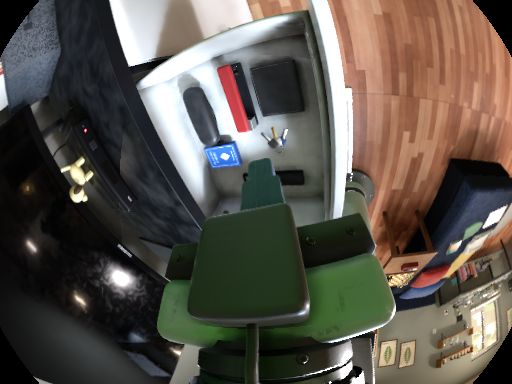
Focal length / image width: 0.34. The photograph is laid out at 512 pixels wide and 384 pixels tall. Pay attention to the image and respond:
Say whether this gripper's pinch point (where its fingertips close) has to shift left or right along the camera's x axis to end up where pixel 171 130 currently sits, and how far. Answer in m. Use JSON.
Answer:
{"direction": "left", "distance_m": 0.212}

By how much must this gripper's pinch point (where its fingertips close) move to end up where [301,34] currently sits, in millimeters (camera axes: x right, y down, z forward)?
(78, -275, 66)

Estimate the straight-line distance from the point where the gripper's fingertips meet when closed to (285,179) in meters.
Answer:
0.303

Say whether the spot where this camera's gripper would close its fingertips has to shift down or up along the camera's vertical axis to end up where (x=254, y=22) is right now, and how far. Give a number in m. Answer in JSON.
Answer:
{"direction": "up", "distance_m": 0.179}

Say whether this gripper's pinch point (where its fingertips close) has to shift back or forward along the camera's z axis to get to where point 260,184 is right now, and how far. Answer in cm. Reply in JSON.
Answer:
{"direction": "back", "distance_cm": 3.7}

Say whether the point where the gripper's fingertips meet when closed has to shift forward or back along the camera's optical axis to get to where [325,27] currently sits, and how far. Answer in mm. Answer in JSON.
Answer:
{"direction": "back", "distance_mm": 60}

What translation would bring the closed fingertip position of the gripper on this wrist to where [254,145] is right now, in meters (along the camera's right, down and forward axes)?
(-0.010, -0.098, 0.268)

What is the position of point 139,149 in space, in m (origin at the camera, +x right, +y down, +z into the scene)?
(-0.178, -0.065, 0.220)

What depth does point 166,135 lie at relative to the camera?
1.180 feet

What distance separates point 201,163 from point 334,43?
0.451 m

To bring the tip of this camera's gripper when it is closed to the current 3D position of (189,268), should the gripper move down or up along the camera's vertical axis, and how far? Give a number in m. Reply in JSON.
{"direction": "down", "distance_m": 0.053}

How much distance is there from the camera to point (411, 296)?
1341 millimetres

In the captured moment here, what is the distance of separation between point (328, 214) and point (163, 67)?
0.385 meters

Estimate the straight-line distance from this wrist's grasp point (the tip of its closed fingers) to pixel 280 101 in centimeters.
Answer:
23.3

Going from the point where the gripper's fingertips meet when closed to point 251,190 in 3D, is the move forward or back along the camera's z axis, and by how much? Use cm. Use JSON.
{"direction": "back", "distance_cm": 4.1}

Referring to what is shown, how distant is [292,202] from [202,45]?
431 millimetres

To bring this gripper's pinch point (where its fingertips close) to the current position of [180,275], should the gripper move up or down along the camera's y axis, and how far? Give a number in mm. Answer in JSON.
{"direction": "down", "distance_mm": 56}

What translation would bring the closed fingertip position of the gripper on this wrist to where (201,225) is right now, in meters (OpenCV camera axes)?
(-0.114, 0.084, 0.172)

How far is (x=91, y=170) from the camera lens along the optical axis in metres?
0.232

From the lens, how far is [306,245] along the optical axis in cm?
6.5
